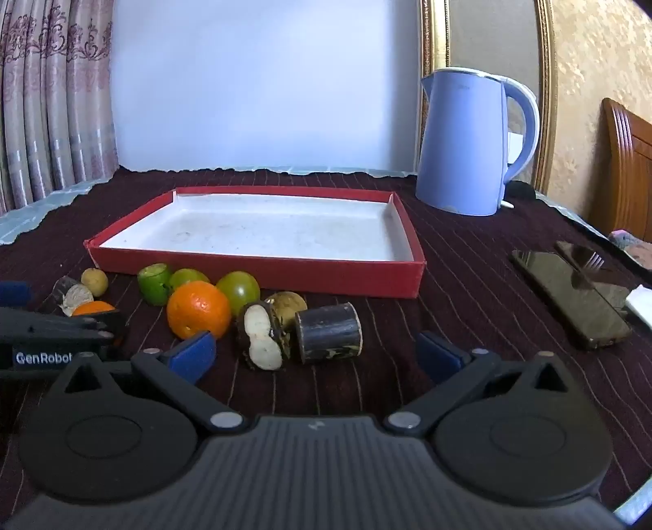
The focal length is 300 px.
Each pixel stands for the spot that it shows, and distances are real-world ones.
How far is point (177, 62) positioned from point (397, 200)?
1030 millimetres

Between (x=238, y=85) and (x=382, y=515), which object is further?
(x=238, y=85)

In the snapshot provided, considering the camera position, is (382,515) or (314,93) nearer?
(382,515)

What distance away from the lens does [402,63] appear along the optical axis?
744mm

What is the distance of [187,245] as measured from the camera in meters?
0.320

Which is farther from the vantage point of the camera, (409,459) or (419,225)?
(419,225)

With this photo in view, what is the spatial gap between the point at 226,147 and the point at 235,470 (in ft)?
3.548

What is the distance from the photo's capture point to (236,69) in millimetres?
854

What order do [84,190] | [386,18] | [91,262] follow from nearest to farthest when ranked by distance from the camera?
[91,262], [84,190], [386,18]

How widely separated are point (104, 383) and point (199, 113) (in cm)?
110.6

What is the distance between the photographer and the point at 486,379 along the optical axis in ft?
0.231

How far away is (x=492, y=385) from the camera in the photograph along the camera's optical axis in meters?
0.073

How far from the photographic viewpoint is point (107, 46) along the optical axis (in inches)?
33.44

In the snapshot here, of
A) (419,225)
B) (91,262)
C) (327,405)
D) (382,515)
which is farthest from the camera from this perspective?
(419,225)

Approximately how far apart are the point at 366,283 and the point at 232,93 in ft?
3.070

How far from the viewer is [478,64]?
61.2cm

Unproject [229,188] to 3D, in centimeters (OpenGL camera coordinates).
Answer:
(-12.0, 9.9, -40.8)

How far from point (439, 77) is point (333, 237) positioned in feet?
1.052

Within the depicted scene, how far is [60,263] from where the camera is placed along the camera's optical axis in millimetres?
278

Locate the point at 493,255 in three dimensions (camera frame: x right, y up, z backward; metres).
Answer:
(0.204, 0.004, -0.307)

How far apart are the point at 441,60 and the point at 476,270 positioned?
656 millimetres

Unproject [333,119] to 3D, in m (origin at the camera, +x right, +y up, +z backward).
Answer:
(0.057, 0.433, -0.875)

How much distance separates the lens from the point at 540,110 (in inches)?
23.86
